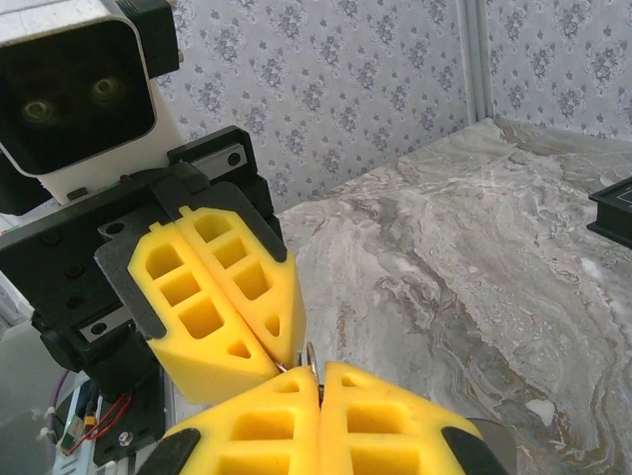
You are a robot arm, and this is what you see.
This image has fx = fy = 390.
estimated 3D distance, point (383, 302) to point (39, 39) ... 0.405 m
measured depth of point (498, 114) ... 0.828 m
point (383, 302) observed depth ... 0.450 m
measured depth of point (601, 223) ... 0.432 m
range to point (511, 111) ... 0.792 m
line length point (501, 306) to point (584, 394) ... 0.110 m
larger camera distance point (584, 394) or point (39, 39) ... point (584, 394)
